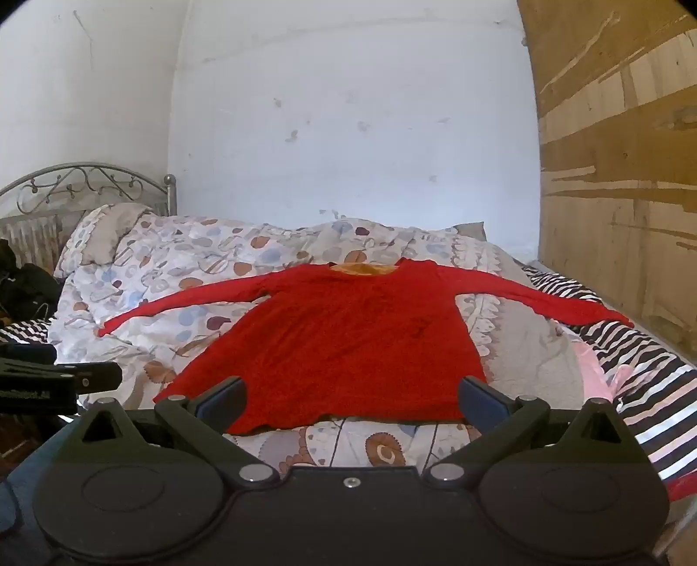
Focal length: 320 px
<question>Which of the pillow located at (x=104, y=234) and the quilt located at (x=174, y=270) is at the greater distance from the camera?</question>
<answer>The pillow, I'd say.</answer>
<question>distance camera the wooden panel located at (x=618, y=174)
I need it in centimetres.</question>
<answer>Roughly 70 centimetres.</answer>
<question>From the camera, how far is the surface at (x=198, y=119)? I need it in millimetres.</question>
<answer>Looks like 1757 millimetres.</answer>
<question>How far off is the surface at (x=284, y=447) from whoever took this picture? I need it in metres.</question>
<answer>Maybe 0.26 metres.</answer>
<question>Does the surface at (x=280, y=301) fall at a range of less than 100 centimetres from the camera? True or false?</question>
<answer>True.</answer>
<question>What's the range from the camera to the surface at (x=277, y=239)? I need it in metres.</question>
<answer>The surface at (x=277, y=239) sits about 0.90 metres away.</answer>
